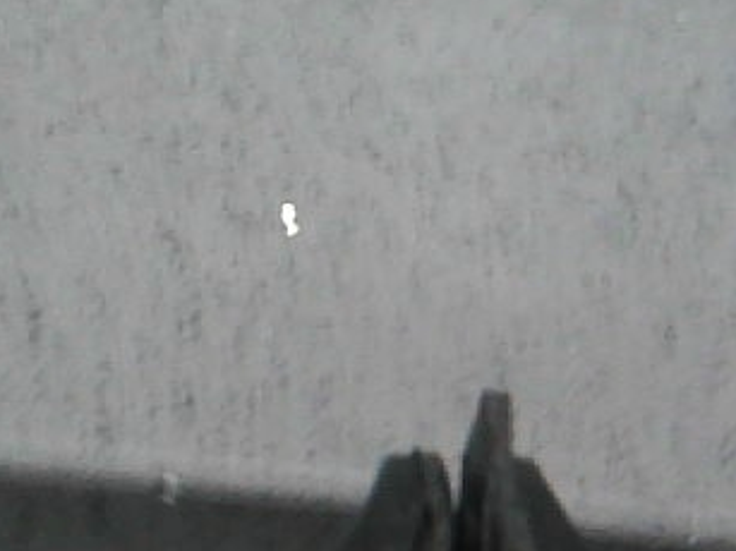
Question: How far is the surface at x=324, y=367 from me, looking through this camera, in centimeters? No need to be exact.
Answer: The surface at x=324, y=367 sits about 20 cm away.

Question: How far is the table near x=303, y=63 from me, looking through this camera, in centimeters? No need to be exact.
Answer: The table near x=303, y=63 sits about 29 cm away.

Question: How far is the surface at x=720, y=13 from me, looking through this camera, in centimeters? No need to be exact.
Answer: The surface at x=720, y=13 sits about 33 cm away.

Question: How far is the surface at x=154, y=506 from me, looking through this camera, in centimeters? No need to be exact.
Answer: The surface at x=154, y=506 sits about 18 cm away.

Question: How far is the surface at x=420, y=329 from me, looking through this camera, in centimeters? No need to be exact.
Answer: The surface at x=420, y=329 sits about 21 cm away.

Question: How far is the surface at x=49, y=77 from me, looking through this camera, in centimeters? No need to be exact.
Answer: The surface at x=49, y=77 sits about 28 cm away.

